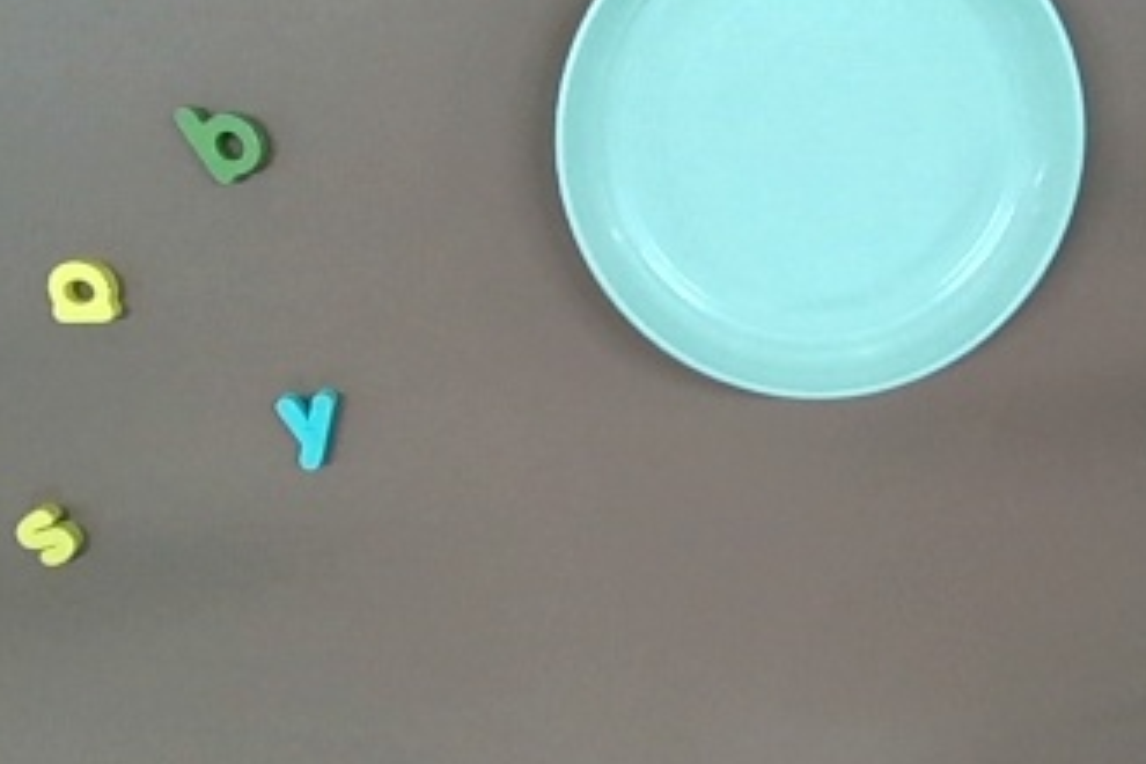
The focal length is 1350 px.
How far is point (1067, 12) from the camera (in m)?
0.517
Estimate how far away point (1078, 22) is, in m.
0.518
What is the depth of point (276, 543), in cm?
57.9
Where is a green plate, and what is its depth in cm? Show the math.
Pixel: (824, 130)
Endpoints: (557, 135), (1085, 135)
Size in pixels = 1085 - 557 = 528 px
Real size: about 19.9 cm
Distance from the camera = focal length * real size / size in pixels = 1350 * 19.9 / 528 = 50.9 cm
